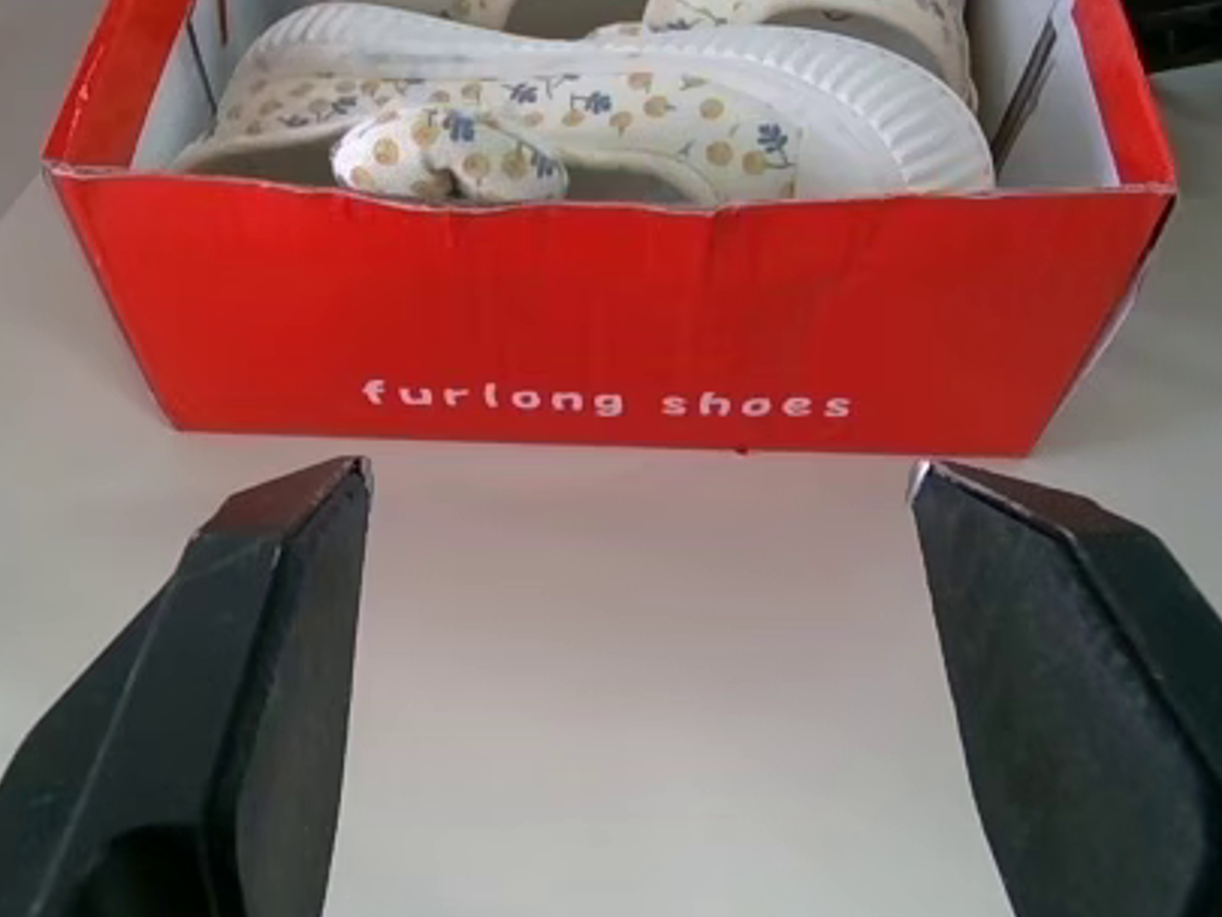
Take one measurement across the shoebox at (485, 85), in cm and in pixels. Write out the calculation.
True span ≈ 19.9 cm
Edge pixels: (70, 85), (1148, 85)
Apparent span = 1148 − 70 = 1078 px
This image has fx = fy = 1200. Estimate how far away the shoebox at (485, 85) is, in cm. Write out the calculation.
Distance = focal length × true span ÷ apparent span = 1200 × 19.9 ÷ 1078 = 22.2 cm
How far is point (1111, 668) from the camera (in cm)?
7.0
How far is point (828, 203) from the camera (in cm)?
20.0
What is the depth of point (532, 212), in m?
0.204
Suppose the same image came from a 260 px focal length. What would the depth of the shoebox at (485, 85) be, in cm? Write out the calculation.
Distance = focal length × true span ÷ apparent span = 260 × 19.9 ÷ 1078 = 4.8 cm
